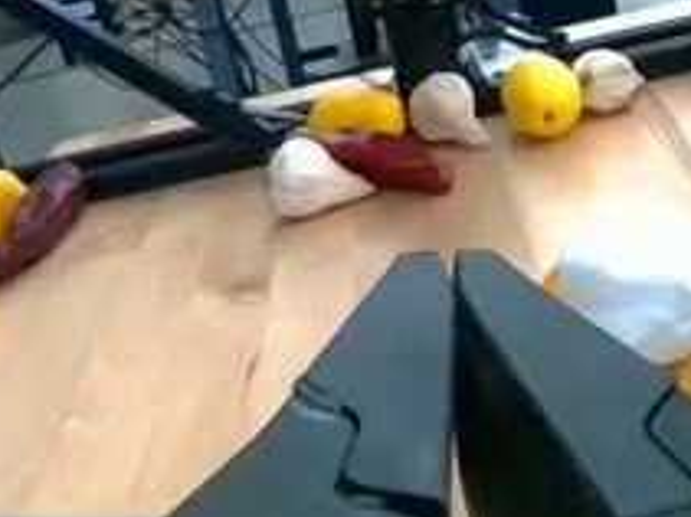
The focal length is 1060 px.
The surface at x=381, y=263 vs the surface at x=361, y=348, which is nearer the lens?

The surface at x=361, y=348 is the nearer one.

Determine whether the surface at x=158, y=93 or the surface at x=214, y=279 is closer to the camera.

Going with the surface at x=214, y=279.

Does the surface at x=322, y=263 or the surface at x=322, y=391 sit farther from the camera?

Looks like the surface at x=322, y=263.

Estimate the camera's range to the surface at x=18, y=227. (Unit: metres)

I'd say 0.681 m.

